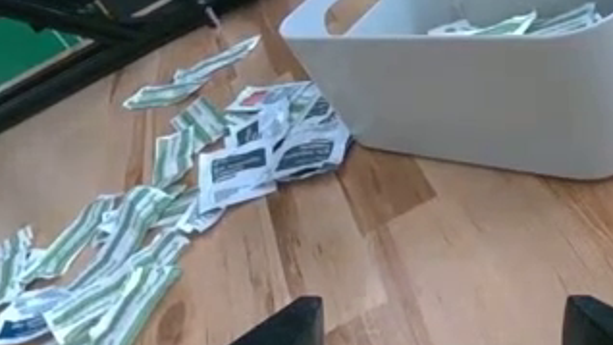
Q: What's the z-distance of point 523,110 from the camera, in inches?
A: 10.1 in
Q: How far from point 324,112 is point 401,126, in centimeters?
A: 10.5 cm
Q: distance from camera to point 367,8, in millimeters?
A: 419 mm
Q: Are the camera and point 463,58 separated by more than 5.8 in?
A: yep
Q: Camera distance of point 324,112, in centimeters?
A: 42.5 cm
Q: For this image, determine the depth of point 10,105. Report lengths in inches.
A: 28.9 in
